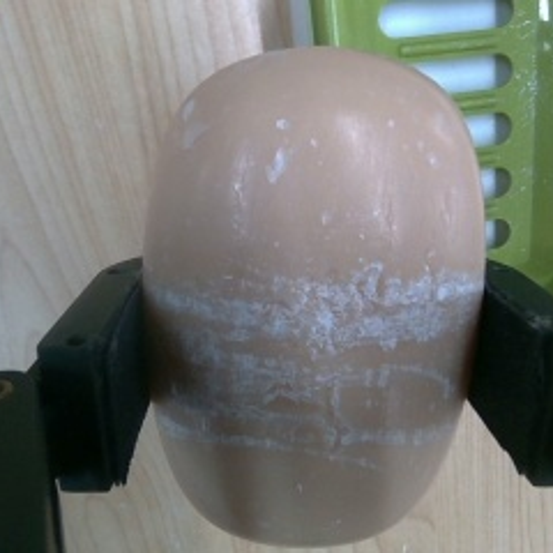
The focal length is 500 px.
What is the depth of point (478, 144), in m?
0.158
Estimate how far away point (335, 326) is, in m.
0.063
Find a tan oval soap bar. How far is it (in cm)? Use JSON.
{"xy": [314, 236], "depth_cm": 6.1}
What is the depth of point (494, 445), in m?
0.194
